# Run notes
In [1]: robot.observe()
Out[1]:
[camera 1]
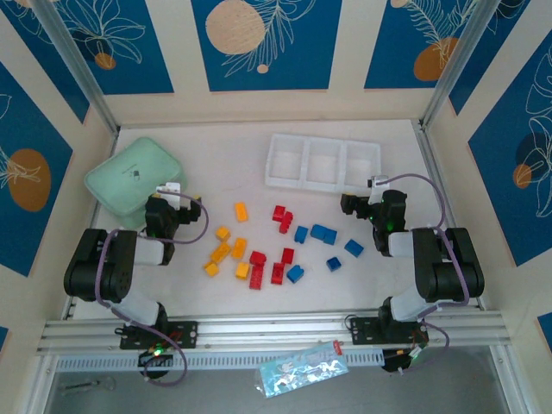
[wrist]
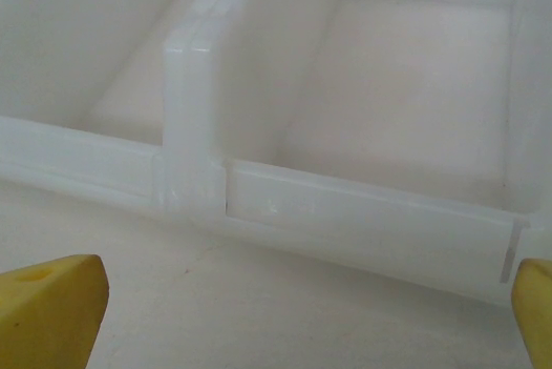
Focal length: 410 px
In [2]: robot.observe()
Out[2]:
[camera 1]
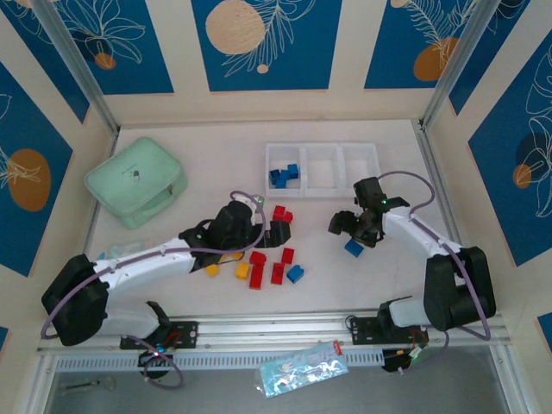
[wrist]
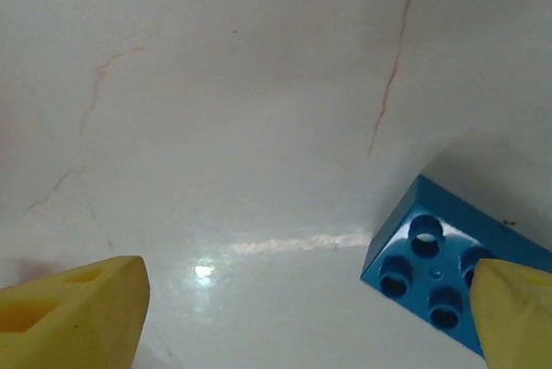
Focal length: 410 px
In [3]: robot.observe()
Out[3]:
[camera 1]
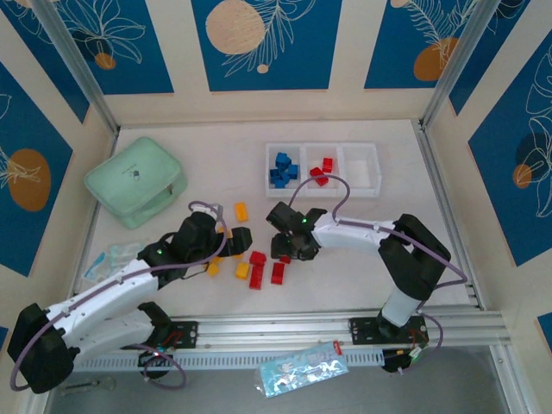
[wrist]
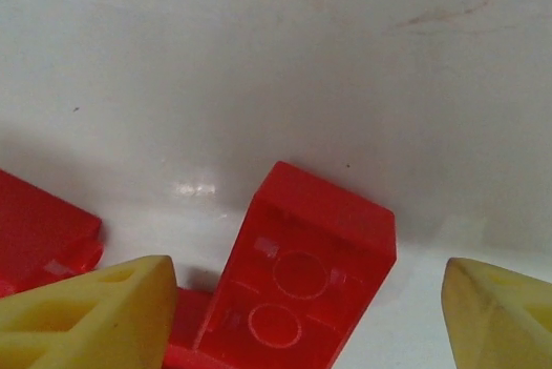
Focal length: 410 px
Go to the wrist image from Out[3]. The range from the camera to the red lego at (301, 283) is 9 centimetres.
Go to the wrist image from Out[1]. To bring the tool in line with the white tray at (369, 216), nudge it right.
